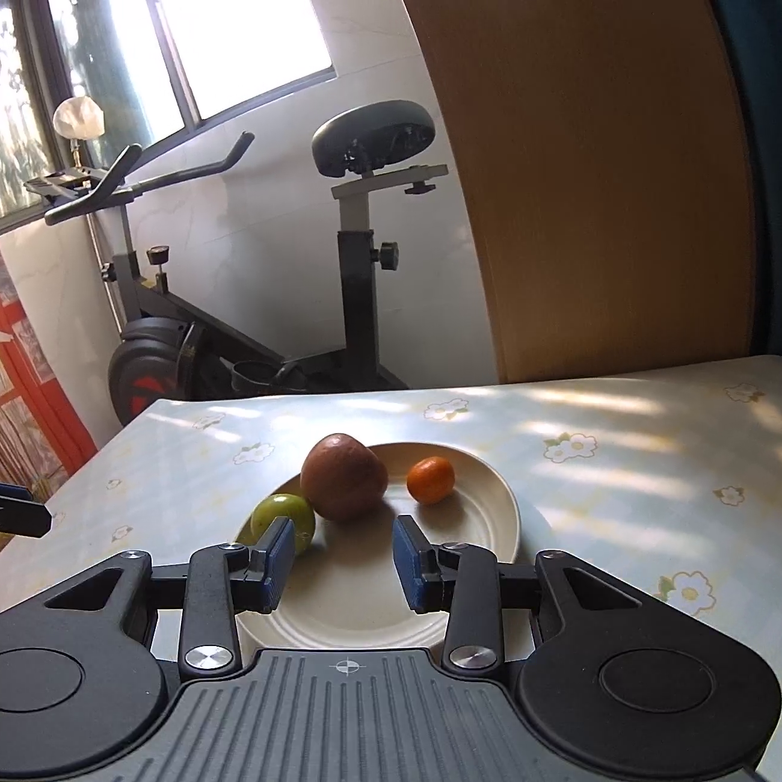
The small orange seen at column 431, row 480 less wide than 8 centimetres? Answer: yes
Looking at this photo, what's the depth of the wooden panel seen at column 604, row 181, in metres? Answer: 0.318 metres
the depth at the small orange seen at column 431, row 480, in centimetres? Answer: 30.3 centimetres
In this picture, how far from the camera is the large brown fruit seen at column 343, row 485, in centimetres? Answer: 30.1 centimetres
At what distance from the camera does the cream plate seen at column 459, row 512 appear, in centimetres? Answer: 29.7 centimetres
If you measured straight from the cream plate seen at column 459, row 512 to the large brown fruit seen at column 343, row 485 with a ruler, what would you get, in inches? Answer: 3.2 inches
